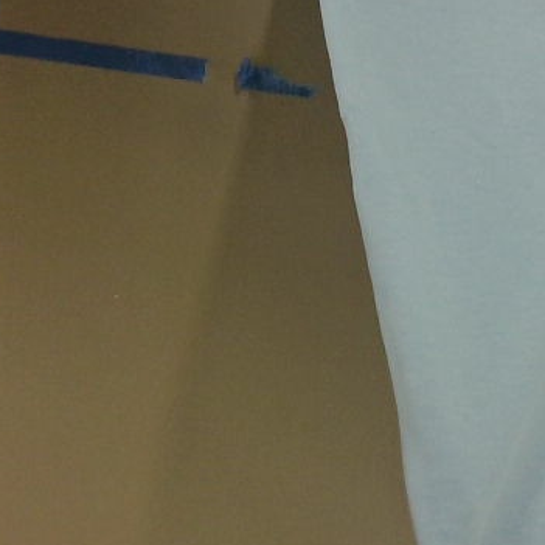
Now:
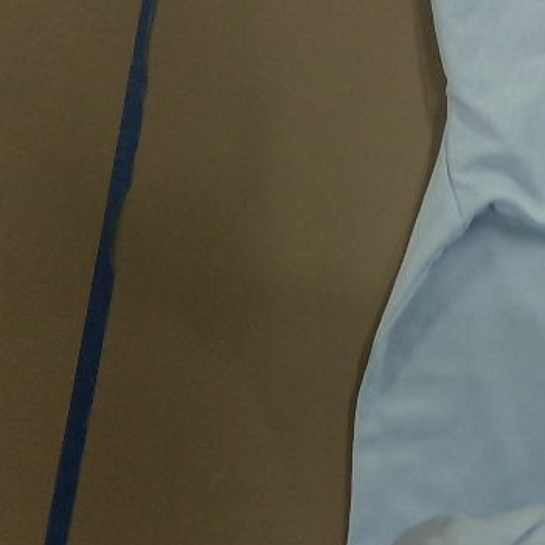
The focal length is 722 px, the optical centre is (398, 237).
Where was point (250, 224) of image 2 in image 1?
out of view
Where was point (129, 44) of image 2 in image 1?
out of view
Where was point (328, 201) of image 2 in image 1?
out of view
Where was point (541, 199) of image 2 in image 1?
out of view
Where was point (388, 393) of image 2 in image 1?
out of view
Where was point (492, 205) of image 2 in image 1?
out of view
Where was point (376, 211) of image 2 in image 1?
out of view
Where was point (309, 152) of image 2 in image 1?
out of view
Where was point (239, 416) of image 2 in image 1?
out of view
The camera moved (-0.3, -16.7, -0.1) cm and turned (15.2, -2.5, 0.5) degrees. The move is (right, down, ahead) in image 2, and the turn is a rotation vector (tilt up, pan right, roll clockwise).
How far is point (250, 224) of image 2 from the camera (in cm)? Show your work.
Same point in image 1: out of view, so can't triangulate
Depth ≈ 34.1 cm
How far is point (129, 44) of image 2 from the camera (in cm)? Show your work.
Same point in image 1: out of view, so can't triangulate
Depth ≈ 35.0 cm
